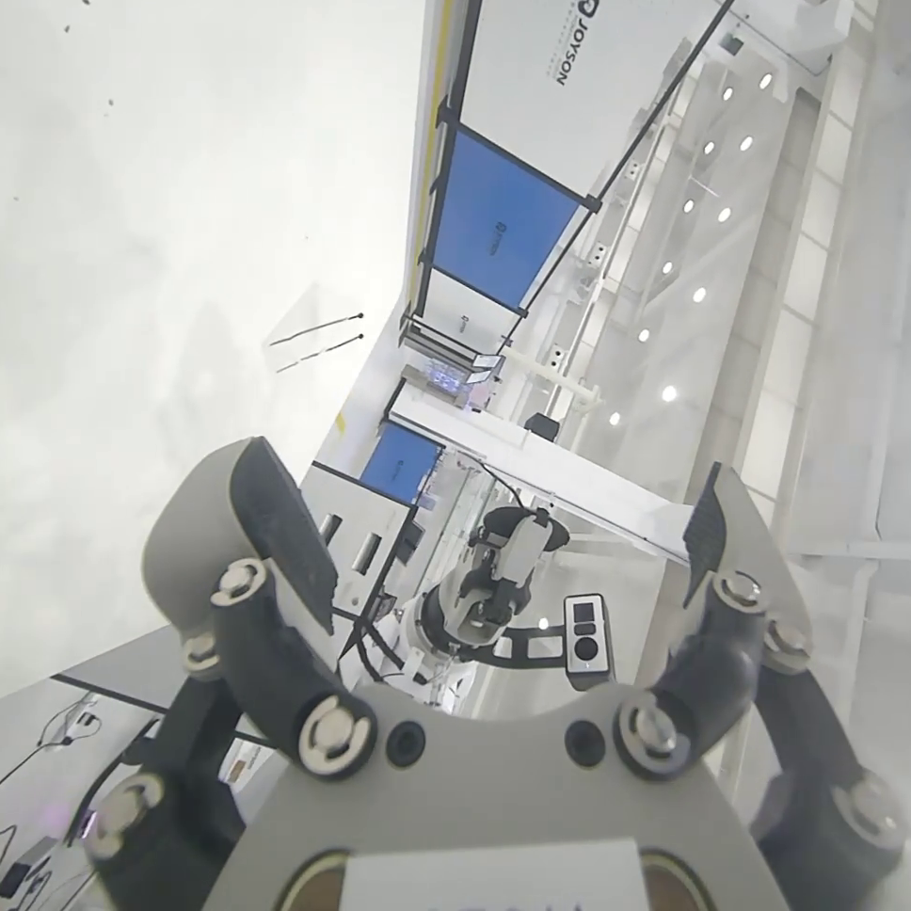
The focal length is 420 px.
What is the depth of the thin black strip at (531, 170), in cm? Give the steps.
Physical span: about 84.2 cm
Edge pixels: (456, 126), (596, 208)
Span in the image = sqrt((596 - 456)^2 + (208 - 126)^2) = 162 px
Distance = focal length * physical span / span in the image = 420 * 84.2 / 162 = 218.3 cm
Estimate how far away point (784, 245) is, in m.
5.026
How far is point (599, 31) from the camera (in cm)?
167.4
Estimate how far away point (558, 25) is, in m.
1.708
